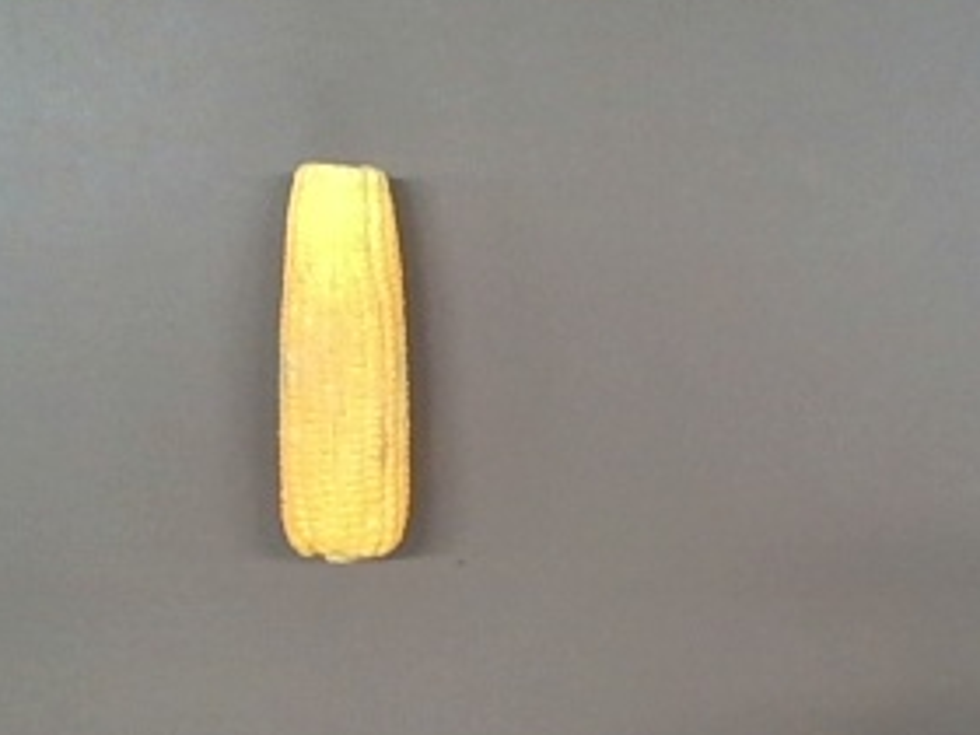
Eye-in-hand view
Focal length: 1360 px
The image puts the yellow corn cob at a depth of 51.7cm.
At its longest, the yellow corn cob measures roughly 15.1cm.
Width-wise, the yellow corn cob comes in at 4.8cm.
